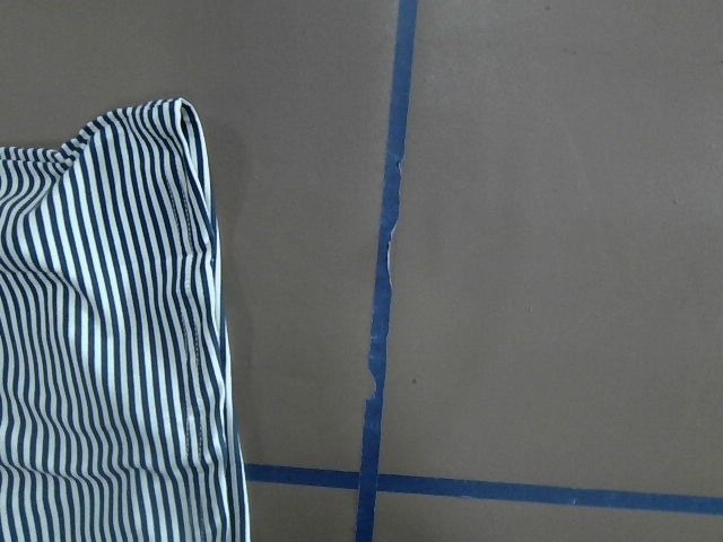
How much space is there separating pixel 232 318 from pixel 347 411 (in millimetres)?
82

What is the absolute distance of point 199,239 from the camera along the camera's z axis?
0.281 metres

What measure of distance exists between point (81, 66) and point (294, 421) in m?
0.231

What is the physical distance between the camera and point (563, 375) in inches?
11.33

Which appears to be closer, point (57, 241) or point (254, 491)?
point (57, 241)

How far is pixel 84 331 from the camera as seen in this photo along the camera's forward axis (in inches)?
10.85

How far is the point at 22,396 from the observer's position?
0.937 ft

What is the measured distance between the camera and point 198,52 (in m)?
0.289

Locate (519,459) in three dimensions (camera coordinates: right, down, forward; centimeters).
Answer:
(8.6, 10.5, 28.8)

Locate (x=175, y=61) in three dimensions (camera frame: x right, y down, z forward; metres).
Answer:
(-0.104, -0.115, 0.290)

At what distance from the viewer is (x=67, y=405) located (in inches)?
10.98

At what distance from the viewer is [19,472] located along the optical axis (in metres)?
0.286

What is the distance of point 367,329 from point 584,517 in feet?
0.522

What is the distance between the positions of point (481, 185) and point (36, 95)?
0.830ft

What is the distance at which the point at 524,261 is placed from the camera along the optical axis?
0.287 m

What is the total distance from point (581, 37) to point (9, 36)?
0.318 m

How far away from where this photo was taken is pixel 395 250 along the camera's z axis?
0.946 feet

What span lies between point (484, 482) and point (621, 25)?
10.36 inches

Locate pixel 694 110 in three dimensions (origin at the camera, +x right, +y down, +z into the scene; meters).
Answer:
(0.182, -0.088, 0.286)
